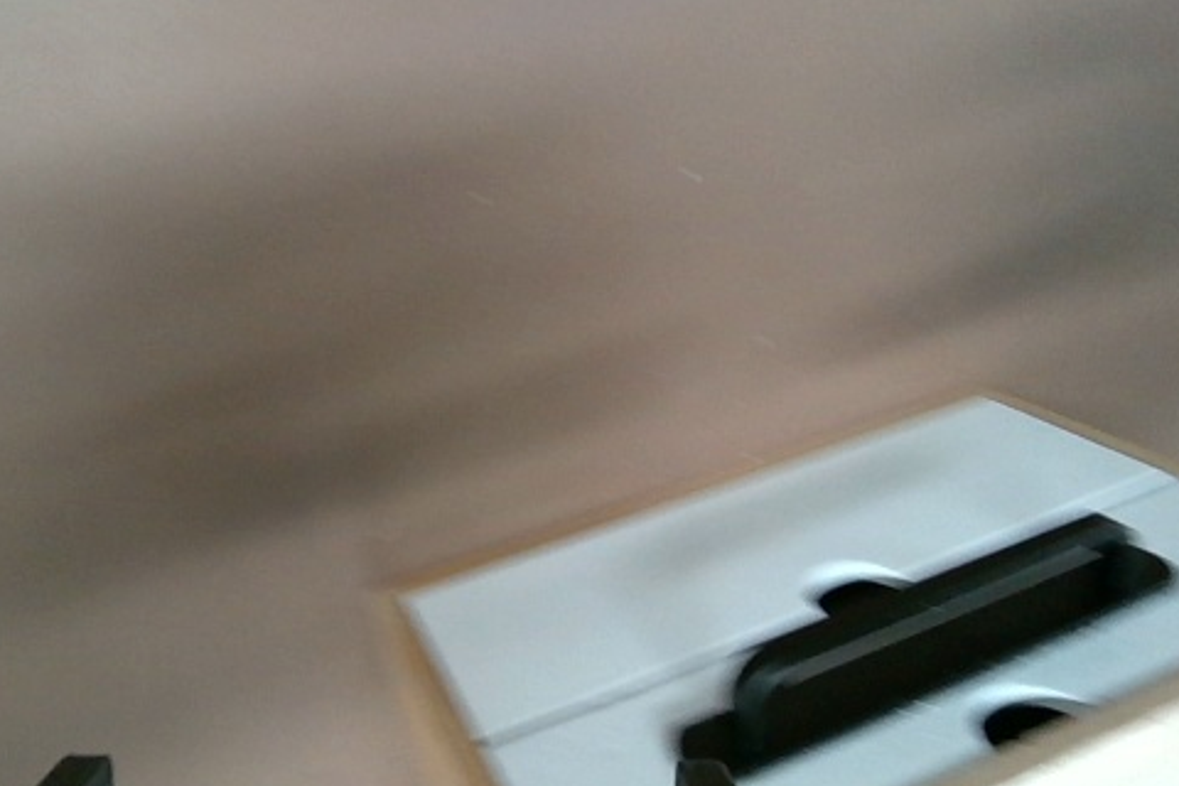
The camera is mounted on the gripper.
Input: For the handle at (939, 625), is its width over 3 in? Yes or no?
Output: No
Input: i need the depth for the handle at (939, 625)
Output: 32.3 cm
